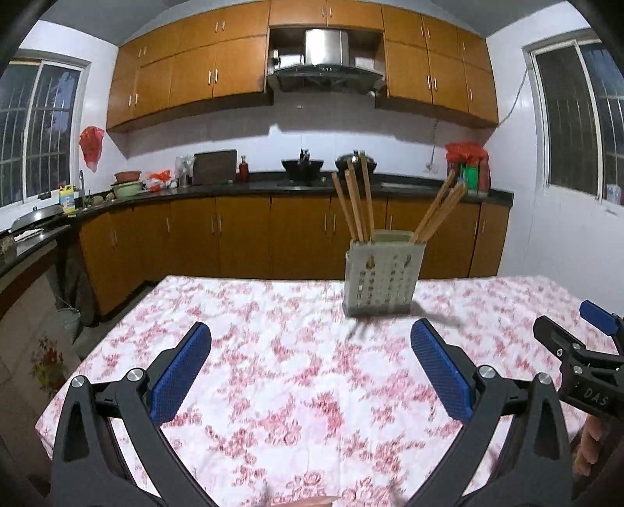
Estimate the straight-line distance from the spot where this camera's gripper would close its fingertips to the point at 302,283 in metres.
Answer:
0.429

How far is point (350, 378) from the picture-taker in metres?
0.290

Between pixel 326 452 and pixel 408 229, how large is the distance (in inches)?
63.13

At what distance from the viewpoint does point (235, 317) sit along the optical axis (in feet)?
1.372

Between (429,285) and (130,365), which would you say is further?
(429,285)

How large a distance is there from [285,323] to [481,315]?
0.409 m

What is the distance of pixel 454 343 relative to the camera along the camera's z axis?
340 mm

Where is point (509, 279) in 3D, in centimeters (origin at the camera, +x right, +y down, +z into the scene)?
(62.1, 8.2, 56.3)

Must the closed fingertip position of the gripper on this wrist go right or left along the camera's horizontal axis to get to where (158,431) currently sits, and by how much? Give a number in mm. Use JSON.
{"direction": "left", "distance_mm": 43}

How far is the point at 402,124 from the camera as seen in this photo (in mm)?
1867

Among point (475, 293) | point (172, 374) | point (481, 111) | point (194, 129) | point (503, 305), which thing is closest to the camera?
point (172, 374)

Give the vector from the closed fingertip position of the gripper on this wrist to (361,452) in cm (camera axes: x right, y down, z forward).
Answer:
(5.3, 17.2, 5.3)

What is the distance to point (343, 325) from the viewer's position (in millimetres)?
409

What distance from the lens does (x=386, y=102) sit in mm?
1637

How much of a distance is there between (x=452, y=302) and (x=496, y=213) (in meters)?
1.672

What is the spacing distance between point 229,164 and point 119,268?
1278mm

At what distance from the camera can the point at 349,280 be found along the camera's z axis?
41.2 centimetres

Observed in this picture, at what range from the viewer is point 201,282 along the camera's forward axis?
0.542 metres

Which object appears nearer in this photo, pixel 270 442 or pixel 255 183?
pixel 270 442

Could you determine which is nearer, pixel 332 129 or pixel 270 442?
pixel 270 442

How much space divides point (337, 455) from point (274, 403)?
100 millimetres

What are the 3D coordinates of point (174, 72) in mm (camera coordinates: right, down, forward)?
(-1139, -1510, 1338)

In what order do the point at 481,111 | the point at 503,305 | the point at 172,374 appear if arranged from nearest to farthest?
the point at 172,374
the point at 503,305
the point at 481,111

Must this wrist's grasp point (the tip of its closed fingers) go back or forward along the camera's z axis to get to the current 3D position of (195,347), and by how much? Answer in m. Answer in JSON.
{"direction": "back", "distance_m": 0.037}

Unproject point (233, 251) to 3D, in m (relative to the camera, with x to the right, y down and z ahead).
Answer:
(-0.545, -0.014, 1.641)

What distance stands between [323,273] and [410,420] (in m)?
1.488

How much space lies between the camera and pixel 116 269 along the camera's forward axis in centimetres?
134.5
